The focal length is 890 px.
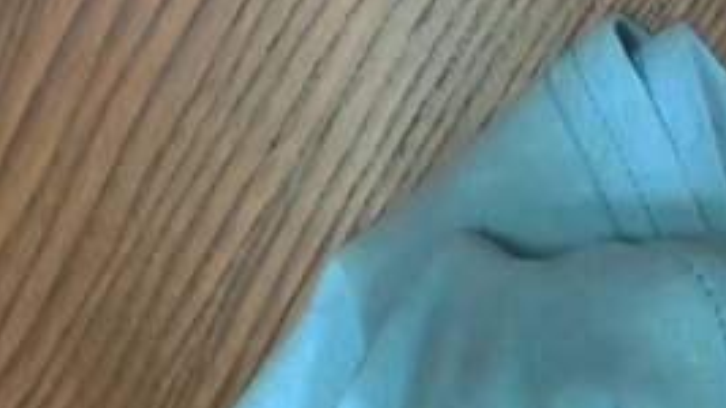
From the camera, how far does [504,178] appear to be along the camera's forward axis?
18.2cm

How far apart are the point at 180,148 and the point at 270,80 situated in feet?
0.096

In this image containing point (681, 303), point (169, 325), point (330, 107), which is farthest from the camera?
point (169, 325)

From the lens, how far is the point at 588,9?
0.192 metres

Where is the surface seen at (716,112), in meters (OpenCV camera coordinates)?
(0.073, -0.019, 0.183)

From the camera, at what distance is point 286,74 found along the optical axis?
8.33 inches

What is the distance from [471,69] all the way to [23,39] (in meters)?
0.114

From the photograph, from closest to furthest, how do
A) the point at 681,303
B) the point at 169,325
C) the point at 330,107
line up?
the point at 681,303 < the point at 330,107 < the point at 169,325

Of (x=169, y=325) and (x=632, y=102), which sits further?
(x=169, y=325)

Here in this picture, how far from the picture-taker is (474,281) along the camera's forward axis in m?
0.172

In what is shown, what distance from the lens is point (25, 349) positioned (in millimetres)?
244

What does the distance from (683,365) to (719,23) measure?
75 mm

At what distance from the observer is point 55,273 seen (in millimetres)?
238

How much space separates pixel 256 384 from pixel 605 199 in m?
0.099

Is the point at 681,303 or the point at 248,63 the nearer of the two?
the point at 681,303

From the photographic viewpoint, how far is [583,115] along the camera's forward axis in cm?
17.3

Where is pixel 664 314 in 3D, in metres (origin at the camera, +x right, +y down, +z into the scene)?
(0.053, 0.019, 0.152)

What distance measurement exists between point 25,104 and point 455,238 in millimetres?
121

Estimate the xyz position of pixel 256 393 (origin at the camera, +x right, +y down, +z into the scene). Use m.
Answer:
(-0.027, 0.048, 0.219)

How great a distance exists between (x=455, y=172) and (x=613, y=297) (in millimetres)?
49

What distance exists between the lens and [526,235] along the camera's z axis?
18.1cm

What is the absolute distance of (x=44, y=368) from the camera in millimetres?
244
